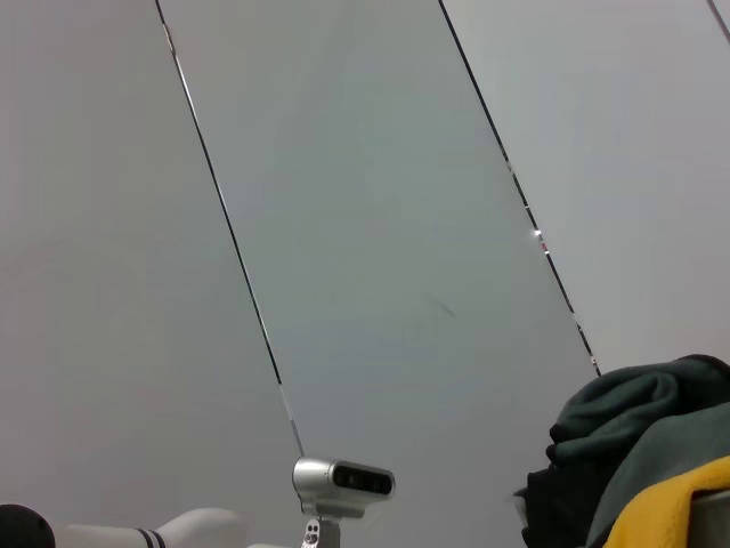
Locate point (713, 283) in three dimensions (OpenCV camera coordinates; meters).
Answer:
(0.365, 0.008, 0.747)

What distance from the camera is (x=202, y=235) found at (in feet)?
2.818

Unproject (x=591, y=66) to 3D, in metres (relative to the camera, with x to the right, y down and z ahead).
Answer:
(0.265, -0.253, 0.844)

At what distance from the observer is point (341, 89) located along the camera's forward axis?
3.193ft

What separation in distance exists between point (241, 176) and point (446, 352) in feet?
1.147

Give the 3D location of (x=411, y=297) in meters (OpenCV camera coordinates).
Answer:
(0.050, 0.028, 0.898)

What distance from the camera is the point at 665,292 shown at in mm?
804

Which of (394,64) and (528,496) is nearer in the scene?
(528,496)

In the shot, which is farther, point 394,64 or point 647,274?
point 394,64

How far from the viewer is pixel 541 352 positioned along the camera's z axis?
91.3 centimetres

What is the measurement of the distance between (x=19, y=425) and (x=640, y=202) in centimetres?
73.3

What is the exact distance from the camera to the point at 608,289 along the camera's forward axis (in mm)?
876

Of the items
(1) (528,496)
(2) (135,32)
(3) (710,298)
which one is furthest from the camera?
(2) (135,32)

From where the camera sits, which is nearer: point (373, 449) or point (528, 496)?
point (528, 496)

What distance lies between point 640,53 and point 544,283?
0.315 m

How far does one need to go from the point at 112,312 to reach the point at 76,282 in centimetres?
5.3

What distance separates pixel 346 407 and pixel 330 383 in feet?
0.114

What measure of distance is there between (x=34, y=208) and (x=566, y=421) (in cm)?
63.8

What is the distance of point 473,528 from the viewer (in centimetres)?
82.1

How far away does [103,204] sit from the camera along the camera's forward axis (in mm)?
840

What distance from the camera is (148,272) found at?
827 mm

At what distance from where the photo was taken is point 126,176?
859mm

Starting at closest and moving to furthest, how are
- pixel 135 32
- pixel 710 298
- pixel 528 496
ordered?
pixel 528 496, pixel 710 298, pixel 135 32
